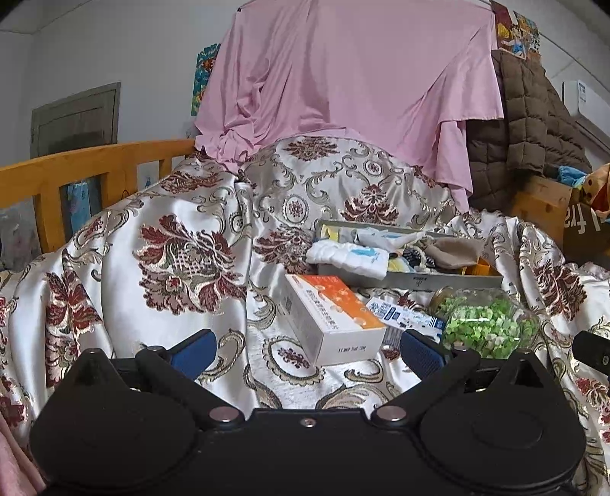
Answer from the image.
Q: Is point (213, 390) or is point (372, 425) the farther one from the camera?
A: point (213, 390)
Q: For the log: distance between point (435, 276) and point (418, 173) (inches)? Roughly is fine. Number only.
A: 20
Q: How far do you reckon point (213, 390) is from point (405, 110) (inches)? Roughly is fine. Number only.
A: 49
Q: Range to point (184, 362) (inches)? Roughly is fine. Number only.
A: 4
